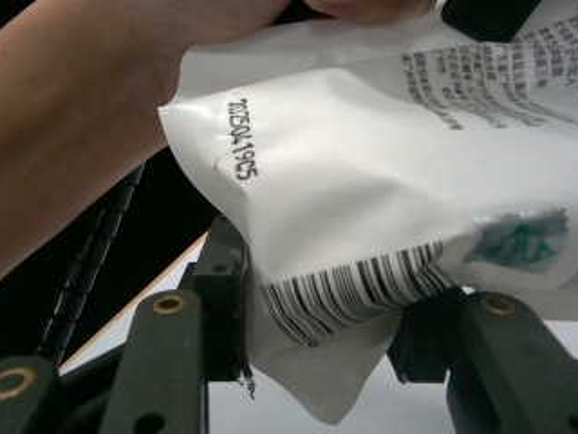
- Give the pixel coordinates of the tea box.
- no tea box visible
